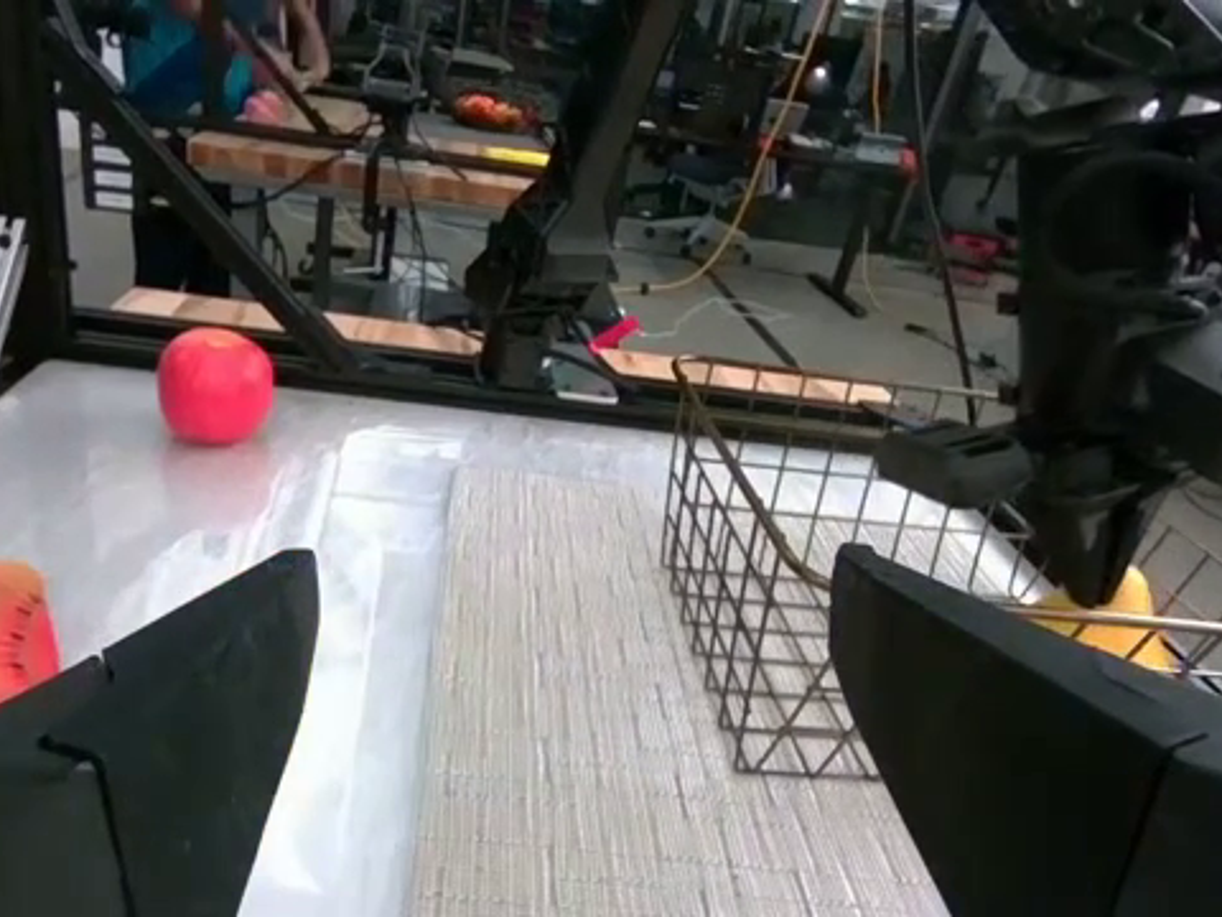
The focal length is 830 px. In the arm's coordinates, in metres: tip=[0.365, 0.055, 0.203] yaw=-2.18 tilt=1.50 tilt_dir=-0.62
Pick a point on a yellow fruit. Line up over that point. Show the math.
Yellow fruit: at (1136, 594)
Spot straight below the gripper: below the picture
Error right in the picture ≈ 0.295 m
Error up in the picture ≈ 0.219 m
Picture right, in the arm's axes = (cos(yaw), sin(yaw)) = (cos(-2.18), sin(-2.18)) = (-0.572, -0.820)
Picture up, in the arm's axes = (-sin(yaw), cos(yaw)) = (0.820, -0.572)
Move = error right · picture right + error up · picture up = 0.295 · (-0.572, -0.820) + 0.219 · (0.820, -0.572) = (0.011, -0.367) m
Target = tip + move = (0.365, 0.055) + (0.011, -0.367) = (0.376, -0.312) m
Length of the move = √(0.011² + (-0.367)²) = 0.367 m
Lined up before moving (within 0.02 m)? 0.367 ≥ 0.02, so no
